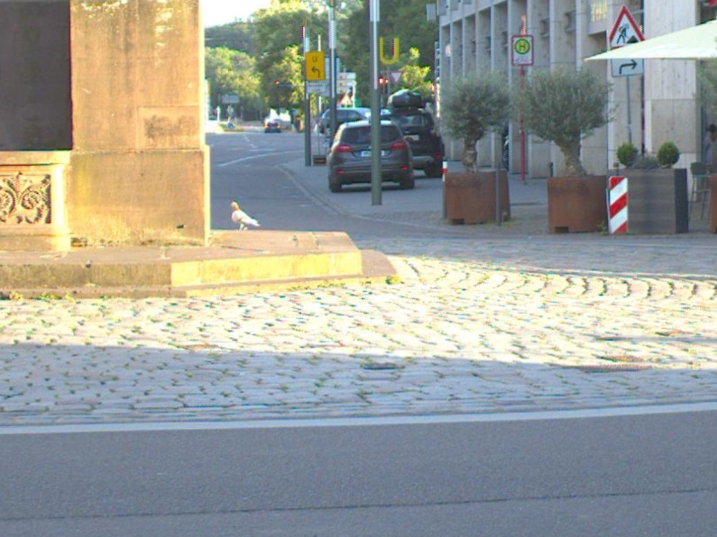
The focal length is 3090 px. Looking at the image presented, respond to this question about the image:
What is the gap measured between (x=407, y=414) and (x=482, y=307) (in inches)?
254

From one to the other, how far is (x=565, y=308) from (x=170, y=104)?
11.7 feet

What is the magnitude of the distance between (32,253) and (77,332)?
12.4 feet

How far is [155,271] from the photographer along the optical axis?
21076 mm

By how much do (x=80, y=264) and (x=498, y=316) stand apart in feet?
9.88

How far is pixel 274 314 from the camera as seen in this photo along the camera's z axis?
1973 cm

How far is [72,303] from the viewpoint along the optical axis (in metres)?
20.6

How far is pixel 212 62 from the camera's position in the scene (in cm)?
2268

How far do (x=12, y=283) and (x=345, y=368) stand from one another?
5.21 meters

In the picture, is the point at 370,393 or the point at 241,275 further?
the point at 241,275

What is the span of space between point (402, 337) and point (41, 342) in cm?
210

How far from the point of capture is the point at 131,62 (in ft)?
74.4

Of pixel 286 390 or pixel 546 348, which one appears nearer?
pixel 286 390

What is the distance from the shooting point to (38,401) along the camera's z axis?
584 inches

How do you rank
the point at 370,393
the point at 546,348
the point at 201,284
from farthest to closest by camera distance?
the point at 201,284 → the point at 546,348 → the point at 370,393

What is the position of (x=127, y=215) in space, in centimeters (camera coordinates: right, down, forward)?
(-169, -39, 2269)

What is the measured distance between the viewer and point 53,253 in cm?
2203

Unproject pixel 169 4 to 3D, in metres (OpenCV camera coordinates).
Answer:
(-1.39, -1.92, 22.70)

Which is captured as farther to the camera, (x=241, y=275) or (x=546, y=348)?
(x=241, y=275)

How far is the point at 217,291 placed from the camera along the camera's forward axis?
2083 cm

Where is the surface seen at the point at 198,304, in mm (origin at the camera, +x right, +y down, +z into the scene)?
(-1046, 239, 20322)

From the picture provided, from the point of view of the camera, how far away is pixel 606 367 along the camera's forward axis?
55.0 feet

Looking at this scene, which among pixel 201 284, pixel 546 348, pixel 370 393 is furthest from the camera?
pixel 201 284
